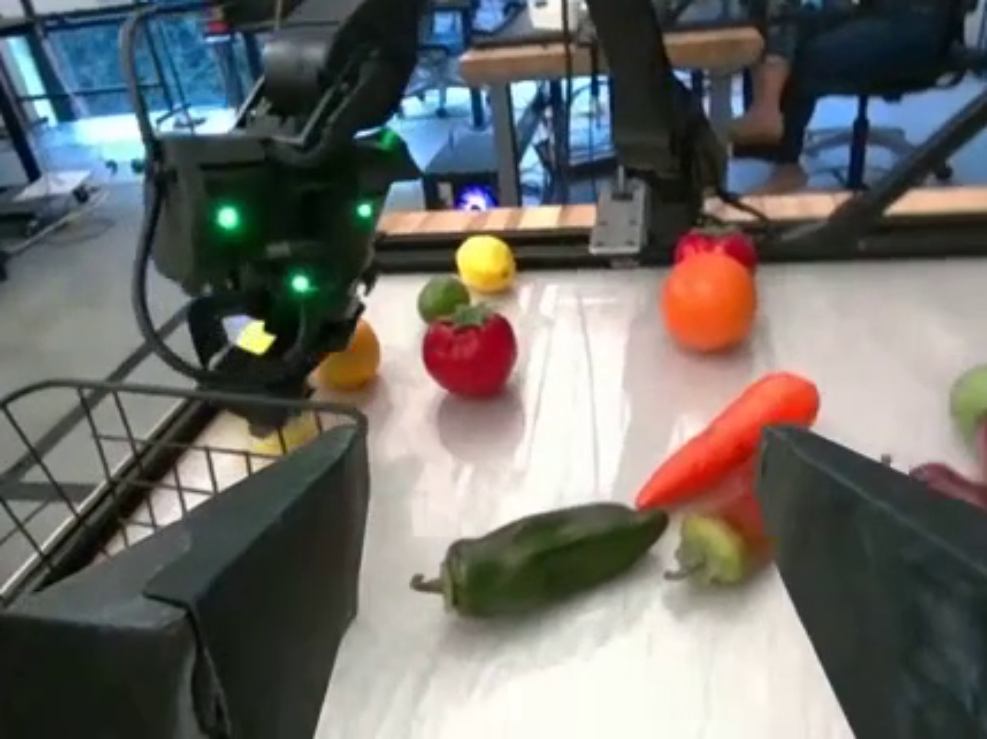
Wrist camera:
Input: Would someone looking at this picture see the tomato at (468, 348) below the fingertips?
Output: no
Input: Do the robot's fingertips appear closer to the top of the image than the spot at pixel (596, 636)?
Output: yes
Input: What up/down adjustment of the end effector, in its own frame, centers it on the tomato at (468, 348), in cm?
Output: down by 13.9
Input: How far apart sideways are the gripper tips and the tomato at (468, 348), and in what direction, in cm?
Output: left by 3.0
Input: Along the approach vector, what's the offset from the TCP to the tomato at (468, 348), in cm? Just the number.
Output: 40.3
